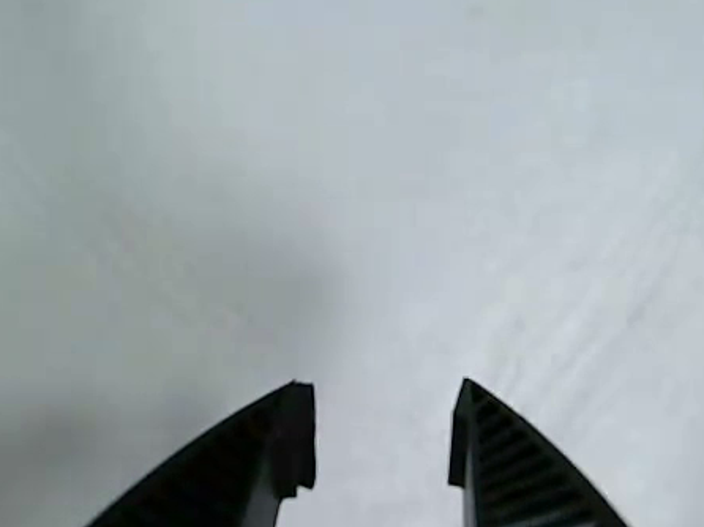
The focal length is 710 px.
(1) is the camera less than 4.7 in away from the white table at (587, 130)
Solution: no
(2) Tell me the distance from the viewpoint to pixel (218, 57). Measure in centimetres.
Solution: 20.5
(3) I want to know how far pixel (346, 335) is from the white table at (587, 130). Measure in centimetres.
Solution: 9.6
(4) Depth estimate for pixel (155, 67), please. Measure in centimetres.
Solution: 20.2
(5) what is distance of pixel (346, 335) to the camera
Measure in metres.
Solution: 0.180
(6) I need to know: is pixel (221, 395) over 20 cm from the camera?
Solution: no
